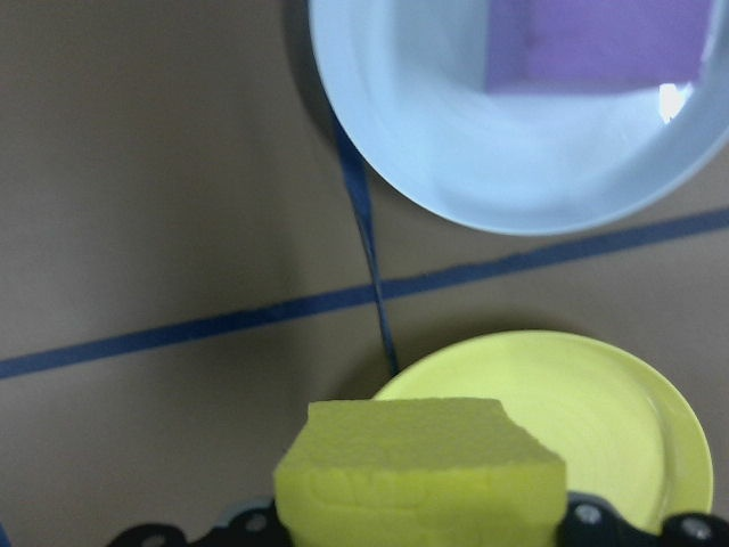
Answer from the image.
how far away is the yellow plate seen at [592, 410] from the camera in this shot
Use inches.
10.5 inches
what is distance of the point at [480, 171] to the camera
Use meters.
0.239 meters
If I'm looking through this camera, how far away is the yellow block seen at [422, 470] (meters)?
0.109 meters
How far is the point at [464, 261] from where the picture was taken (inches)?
9.9 inches
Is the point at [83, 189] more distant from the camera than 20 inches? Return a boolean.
False
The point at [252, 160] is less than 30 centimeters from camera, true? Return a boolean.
True
